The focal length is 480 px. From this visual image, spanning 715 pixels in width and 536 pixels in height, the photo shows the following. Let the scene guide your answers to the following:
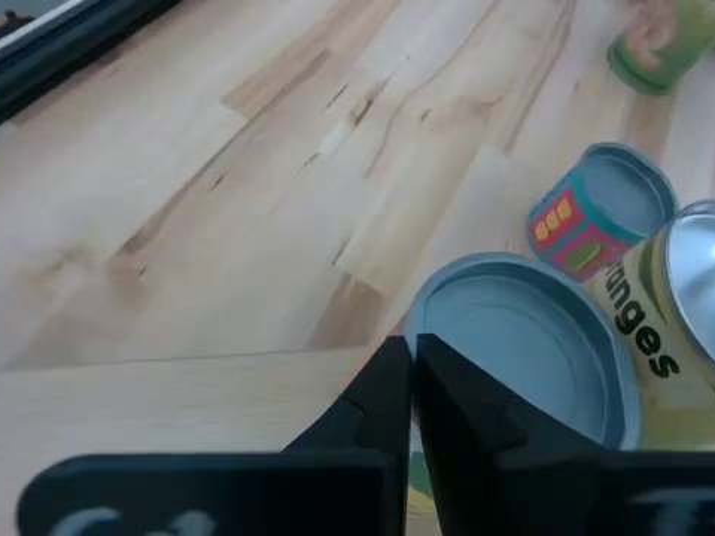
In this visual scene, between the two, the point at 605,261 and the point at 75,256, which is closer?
the point at 75,256

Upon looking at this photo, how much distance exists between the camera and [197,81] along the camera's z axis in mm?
303

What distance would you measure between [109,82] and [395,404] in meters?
0.29

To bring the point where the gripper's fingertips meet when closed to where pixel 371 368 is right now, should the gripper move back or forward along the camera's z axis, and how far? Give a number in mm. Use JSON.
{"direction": "back", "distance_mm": 23}

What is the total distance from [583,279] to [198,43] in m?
0.29

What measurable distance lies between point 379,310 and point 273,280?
0.191 ft

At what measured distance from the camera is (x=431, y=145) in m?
0.33

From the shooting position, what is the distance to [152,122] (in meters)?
0.28

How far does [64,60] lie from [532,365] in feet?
0.97

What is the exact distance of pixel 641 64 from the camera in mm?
405

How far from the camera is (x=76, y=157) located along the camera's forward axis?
0.26 metres

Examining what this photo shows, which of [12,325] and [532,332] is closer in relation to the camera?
[532,332]

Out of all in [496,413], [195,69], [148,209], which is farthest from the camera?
[195,69]

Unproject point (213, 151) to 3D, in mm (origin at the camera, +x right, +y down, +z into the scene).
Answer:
(-83, -68, 282)

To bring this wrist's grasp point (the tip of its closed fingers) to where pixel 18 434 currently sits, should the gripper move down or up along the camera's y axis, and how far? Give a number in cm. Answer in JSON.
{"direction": "down", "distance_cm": 3.4}

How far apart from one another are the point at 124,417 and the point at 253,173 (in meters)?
0.16

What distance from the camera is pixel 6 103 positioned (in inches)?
10.06

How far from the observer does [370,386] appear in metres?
0.08

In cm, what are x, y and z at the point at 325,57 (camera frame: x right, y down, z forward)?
(-2.2, -14.8, 34.1)

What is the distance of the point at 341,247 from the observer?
27.2 cm

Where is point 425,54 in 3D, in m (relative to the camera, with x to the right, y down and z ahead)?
(0.052, -0.164, 0.369)

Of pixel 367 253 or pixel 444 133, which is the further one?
pixel 444 133

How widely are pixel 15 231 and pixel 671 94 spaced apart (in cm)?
50.8

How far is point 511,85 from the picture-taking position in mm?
378

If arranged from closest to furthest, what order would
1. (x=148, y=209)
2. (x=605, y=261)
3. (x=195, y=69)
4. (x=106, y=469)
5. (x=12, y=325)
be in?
(x=106, y=469)
(x=12, y=325)
(x=148, y=209)
(x=605, y=261)
(x=195, y=69)

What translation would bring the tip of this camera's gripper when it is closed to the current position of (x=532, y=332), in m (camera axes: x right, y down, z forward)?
(0.035, -0.003, 0.020)

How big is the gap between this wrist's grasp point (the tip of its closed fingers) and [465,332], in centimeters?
2.2
